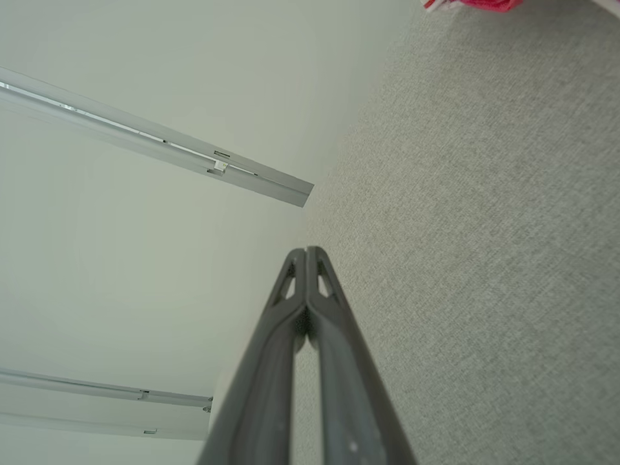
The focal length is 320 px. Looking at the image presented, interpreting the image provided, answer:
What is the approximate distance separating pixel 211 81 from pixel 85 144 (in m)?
0.307

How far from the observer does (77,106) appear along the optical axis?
606 millimetres

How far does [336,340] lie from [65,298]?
1.090m

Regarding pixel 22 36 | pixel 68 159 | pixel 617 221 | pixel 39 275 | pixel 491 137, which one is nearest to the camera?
pixel 617 221

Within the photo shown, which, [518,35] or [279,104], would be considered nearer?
[518,35]

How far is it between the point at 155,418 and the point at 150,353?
311 millimetres

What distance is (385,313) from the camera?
22.3cm

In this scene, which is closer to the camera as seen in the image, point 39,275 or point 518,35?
point 518,35

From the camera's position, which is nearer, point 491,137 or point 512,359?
point 512,359

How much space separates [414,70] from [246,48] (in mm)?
435

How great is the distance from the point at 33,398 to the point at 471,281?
4.807ft

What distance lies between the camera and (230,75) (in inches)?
24.61

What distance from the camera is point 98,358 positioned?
1.045 metres

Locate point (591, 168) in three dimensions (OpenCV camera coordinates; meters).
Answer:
(0.119, -0.027, 0.137)

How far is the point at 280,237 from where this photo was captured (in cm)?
87.1

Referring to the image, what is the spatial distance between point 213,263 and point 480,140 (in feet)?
2.660

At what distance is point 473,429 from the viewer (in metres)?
0.153

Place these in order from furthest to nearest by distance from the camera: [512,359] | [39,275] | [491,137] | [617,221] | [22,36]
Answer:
[39,275], [22,36], [491,137], [512,359], [617,221]

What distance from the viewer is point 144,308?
954 millimetres

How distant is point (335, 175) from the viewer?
37.9cm

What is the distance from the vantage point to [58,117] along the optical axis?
23.69 inches

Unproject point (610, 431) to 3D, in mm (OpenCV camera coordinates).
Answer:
(106, 70, 111)

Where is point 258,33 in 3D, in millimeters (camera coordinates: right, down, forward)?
(-97, -374, 590)
